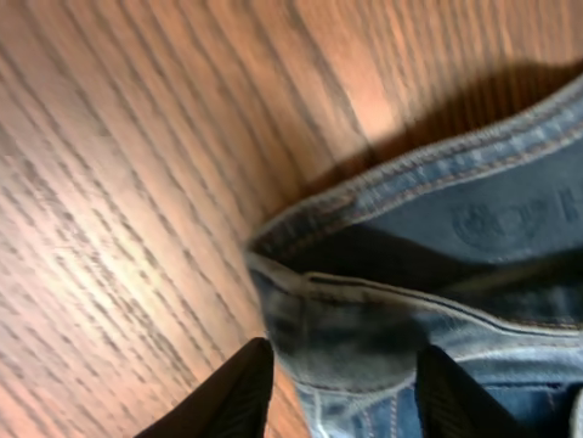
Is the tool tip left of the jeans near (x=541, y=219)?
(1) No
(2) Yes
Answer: 2
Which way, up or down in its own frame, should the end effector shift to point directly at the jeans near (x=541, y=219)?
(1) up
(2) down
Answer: 1
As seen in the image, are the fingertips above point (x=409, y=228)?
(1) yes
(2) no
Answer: 2
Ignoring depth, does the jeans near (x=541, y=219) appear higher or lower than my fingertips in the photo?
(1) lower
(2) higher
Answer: 2
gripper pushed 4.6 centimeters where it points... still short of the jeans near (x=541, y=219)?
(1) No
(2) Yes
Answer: 1
